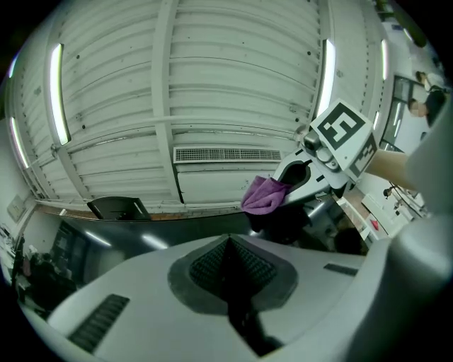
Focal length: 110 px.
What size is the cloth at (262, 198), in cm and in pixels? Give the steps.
Physical size ≈ 7.2 cm
Endpoints: (253, 214), (275, 180)
Apparent size = √((275 − 253)² + (214 − 180)²) = 40 px
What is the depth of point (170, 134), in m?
1.048
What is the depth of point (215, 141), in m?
1.258
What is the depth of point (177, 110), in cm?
96.4
